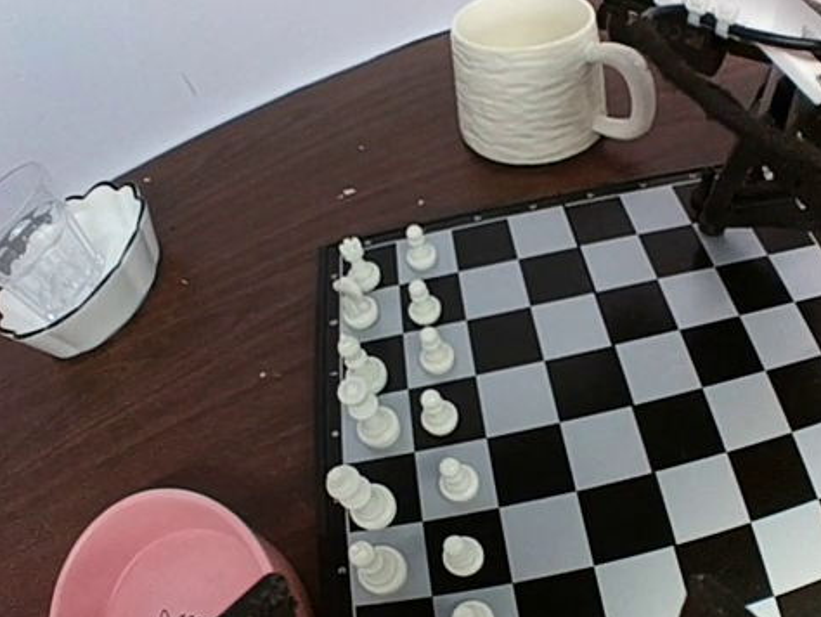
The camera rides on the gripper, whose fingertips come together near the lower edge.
Q: Tell me whether the small cup at pixel [530, 58] is above or below the gripper axis in the wrist view, and how far.
A: 8.8 cm up
Q: How far does the pink bowl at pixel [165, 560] sit from the gripper fingertips?
A: around 21.6 cm
Q: How far ahead of the fingertips, along the approach axis, is the small cup at pixel [530, 58]?
A: around 27.2 cm
Q: I need to line up with the white scalloped dish at pixel [115, 220]. How far sideways?
A: 27.9 cm to the left
Q: lateral delta fingertips to the small cup at pixel [530, 58]
A: 2.3 cm to the right
Q: What is the projected distance from the fingertips to the white scalloped dish at pixel [115, 220] along the approach direction?
A: around 30.1 cm
